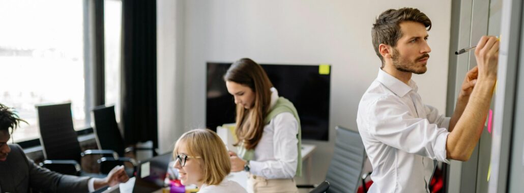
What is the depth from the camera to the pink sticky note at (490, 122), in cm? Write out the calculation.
Edge pixels: (490, 109), (489, 132)
True size across the line of sight ≈ 8.9 cm
Size in pixels = √((490 - 489)² + (132 - 109)²) = 23 px
Focal length ≈ 430 px
Distance from the camera = focal length · true size / size in pixels = 430 · 8.9 / 23 = 166.4 cm
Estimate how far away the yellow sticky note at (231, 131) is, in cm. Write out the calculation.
Edge pixels: (224, 124), (237, 140)
True size across the line of sight ≈ 14.2 cm
Size in pixels = √((237 - 224)² + (140 - 124)²) = 21 px
Distance from the camera = focal length · true size / size in pixels = 430 · 14.2 / 21 = 290.8 cm
